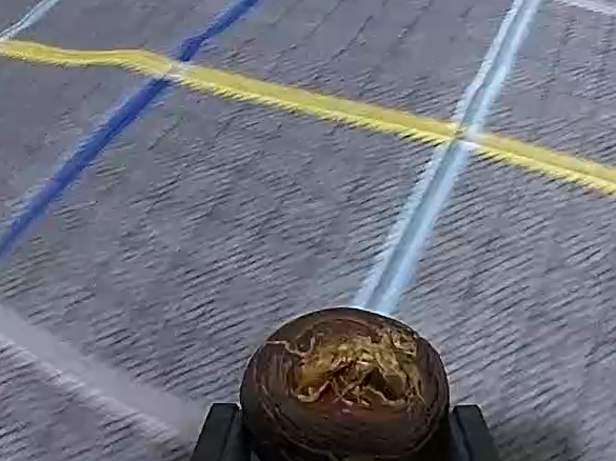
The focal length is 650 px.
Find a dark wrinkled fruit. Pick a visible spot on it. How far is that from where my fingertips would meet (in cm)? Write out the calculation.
Where the fingertips would meet: pixel (349, 436), depth ≈ 12.9 cm
Dark wrinkled fruit: pixel (345, 392), depth ≈ 10.9 cm
Ahead = object depth − fingertip depth = 10.9 − 12.9 = -2.0 cm
Right of the fingertips ≈ -0.1 cm
Down from the fingertips ≈ -1.4 cm
Total distance = √(ahead² + right² + down²) = √((-2.0)² + (-0.1)² + (-1.4)²) = 2.4 cm
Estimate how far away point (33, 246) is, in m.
0.167
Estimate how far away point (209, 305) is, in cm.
15.3
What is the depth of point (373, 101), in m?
0.201
